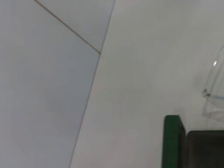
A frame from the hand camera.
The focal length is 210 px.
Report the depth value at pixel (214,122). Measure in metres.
0.286 metres
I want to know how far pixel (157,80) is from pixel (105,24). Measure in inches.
9.7 inches
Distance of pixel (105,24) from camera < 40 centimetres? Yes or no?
No
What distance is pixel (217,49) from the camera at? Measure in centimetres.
33.3 centimetres
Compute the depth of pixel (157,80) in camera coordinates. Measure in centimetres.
37.9 centimetres
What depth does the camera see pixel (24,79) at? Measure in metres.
0.364 metres
